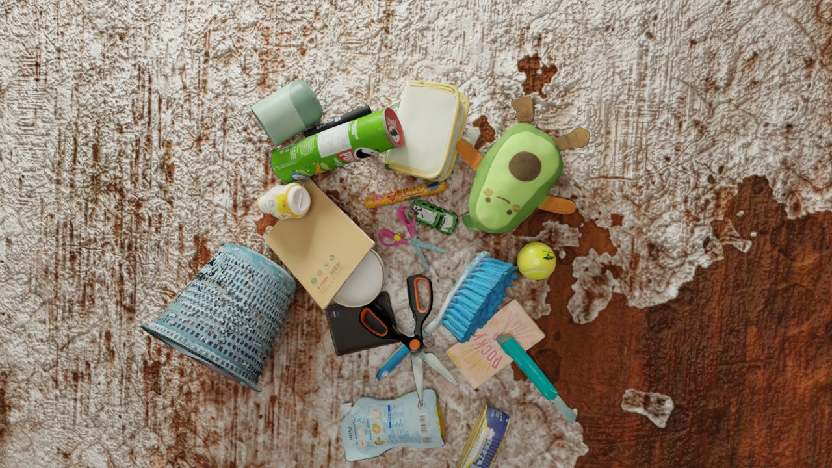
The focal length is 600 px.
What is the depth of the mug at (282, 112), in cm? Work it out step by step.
Opposite edges: (261, 126), (315, 94)
True size ≈ 11.3 cm
Apparent size = √((315 − 261)² + (126 − 94)²) = 63 px
Depth = focal length × true size ÷ apparent size = 600 × 11.3 ÷ 63 = 107.6 cm
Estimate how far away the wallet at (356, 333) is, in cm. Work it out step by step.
Opposite edges: (330, 332), (394, 316)
True size ≈ 12.2 cm
Apparent size = √((394 − 330)² + (332 − 316)²) = 66 px
Depth = focal length × true size ÷ apparent size = 600 × 12.2 ÷ 66 = 110.9 cm
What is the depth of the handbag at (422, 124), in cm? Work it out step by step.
Opposite edges: (441, 83), (416, 177)
True size ≈ 17.2 cm
Apparent size = √((441 − 416)² + (177 − 83)²) = 97 px
Depth = focal length × true size ÷ apparent size = 600 × 17.2 ÷ 97 = 106.4 cm
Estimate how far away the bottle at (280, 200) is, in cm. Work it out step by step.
Opposite edges: (257, 206), (310, 197)
True size ≈ 9.7 cm
Apparent size = √((310 − 257)² + (206 − 197)²) = 54 px
Depth = focal length × true size ÷ apparent size = 600 × 9.7 ÷ 54 = 107.8 cm
